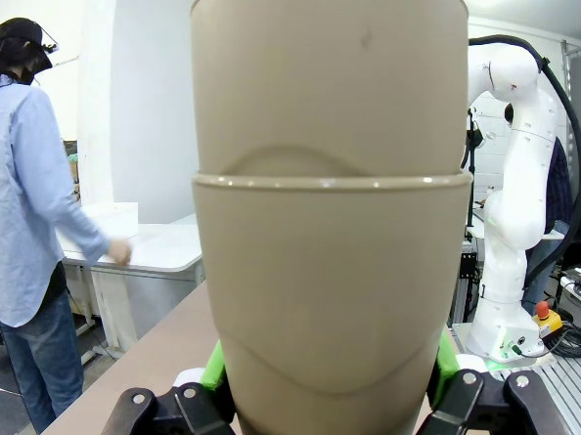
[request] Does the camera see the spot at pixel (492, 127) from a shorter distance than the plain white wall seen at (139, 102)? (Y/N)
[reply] N.
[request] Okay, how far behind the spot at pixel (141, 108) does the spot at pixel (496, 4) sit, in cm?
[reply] 37 centimetres.
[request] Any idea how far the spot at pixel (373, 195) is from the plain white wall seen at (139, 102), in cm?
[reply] 232 centimetres.
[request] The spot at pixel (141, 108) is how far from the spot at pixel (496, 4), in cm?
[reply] 314 centimetres.
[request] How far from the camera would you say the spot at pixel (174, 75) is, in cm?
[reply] 249 centimetres.
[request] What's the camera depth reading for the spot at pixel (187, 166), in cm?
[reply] 284 centimetres.
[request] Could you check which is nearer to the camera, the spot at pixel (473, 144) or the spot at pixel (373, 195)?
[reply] The spot at pixel (373, 195).
